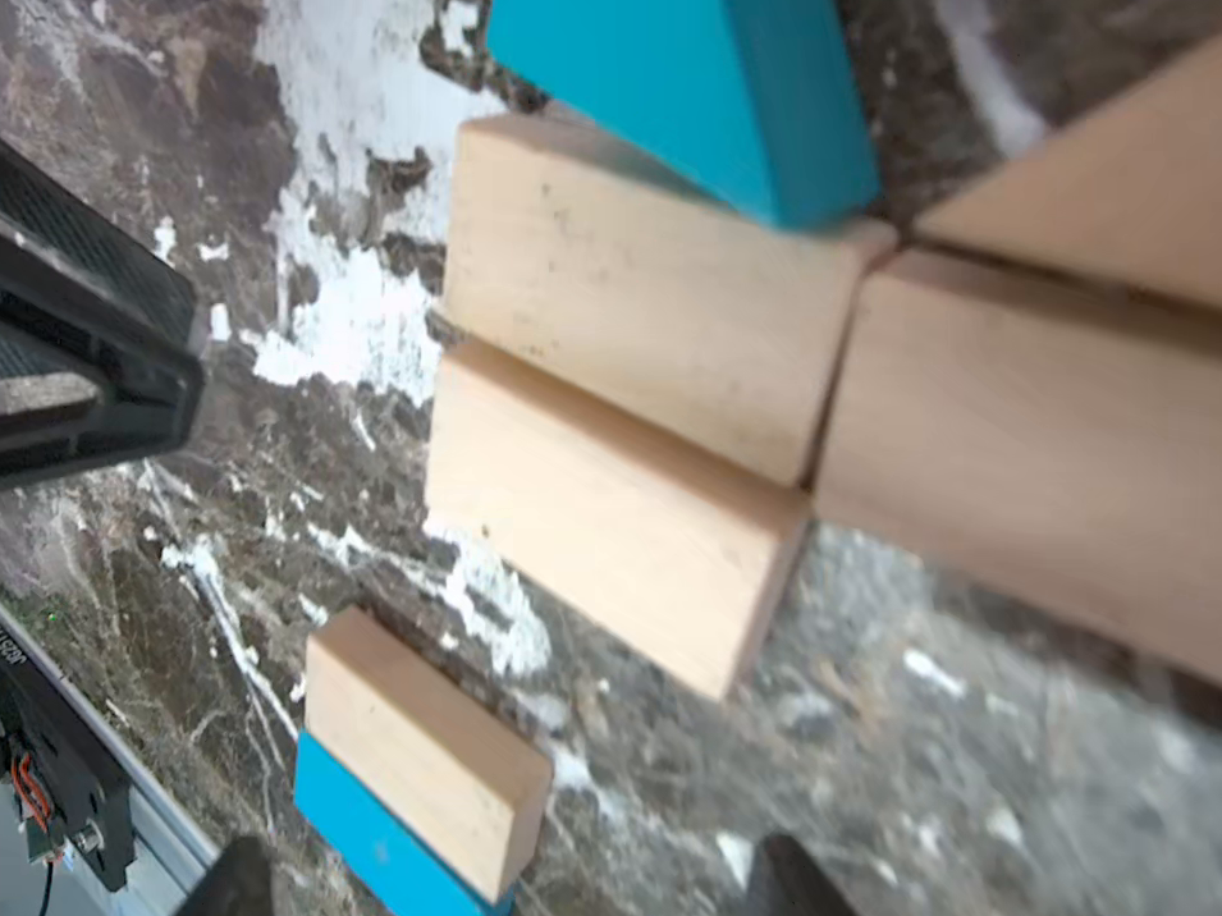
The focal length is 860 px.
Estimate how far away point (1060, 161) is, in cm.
6.9
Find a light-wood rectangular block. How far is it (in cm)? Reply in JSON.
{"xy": [636, 526], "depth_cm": 12.3}
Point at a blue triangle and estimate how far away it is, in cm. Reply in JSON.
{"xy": [662, 14], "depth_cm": 8.5}
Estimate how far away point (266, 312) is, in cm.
19.2
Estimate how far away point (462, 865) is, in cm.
17.7
